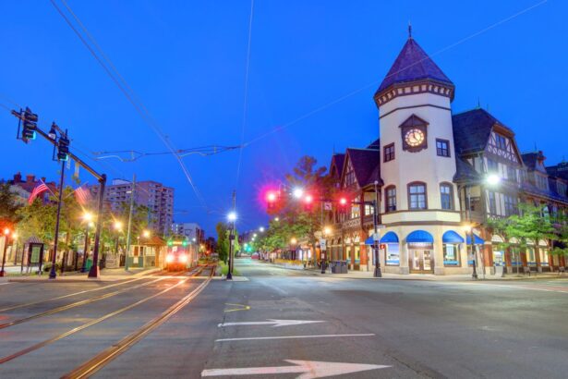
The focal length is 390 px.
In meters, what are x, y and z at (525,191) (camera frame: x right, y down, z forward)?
(26.83, 0.26, 43.53)

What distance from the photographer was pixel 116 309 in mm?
12008

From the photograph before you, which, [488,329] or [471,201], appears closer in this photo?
[488,329]

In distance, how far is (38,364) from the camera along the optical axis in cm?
588

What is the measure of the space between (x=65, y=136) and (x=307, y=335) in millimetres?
18493

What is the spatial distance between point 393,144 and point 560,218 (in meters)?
20.8

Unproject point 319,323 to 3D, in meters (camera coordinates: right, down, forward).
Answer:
(0.87, 3.33, 9.75)

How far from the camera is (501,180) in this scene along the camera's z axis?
40.5 m

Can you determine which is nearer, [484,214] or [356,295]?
[356,295]

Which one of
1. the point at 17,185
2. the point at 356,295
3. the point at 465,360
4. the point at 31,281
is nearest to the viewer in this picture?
the point at 465,360

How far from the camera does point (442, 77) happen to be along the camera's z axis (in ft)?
126

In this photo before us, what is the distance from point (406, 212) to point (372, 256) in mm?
6449

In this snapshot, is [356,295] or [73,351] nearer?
[73,351]

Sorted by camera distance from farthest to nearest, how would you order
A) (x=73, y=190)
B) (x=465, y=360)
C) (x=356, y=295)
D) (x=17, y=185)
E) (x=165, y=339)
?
(x=17, y=185), (x=73, y=190), (x=356, y=295), (x=165, y=339), (x=465, y=360)

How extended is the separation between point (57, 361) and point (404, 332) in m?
6.66

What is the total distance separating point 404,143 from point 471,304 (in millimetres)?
25714

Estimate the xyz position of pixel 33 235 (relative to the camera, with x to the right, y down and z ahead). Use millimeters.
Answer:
(-21696, 3963, 33906)

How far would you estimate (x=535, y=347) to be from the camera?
7207 mm

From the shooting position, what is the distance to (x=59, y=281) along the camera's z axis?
79.7 feet

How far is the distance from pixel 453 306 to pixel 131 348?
1062 centimetres

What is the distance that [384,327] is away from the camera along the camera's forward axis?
9133 millimetres

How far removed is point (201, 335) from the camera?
27.2 ft

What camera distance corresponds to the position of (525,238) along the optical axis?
36.9 meters
